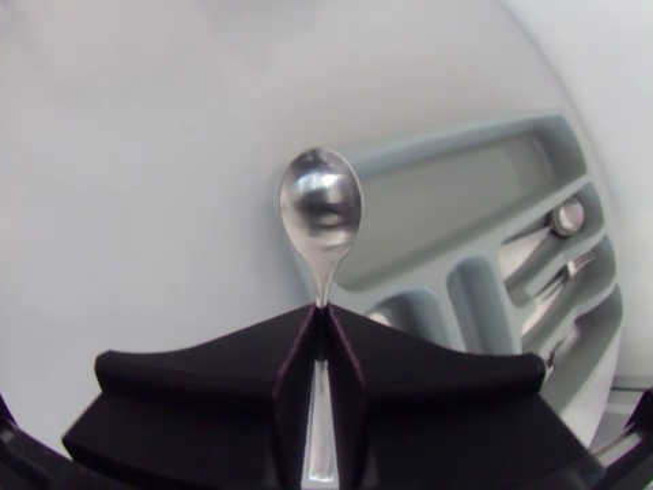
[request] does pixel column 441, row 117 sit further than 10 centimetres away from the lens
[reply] yes
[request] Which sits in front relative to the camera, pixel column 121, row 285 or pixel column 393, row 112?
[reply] Pixel column 121, row 285 is nearer.
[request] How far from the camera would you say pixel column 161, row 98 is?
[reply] I'd say 18.6 centimetres.
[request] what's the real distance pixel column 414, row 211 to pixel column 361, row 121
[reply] I get 8.3 centimetres.
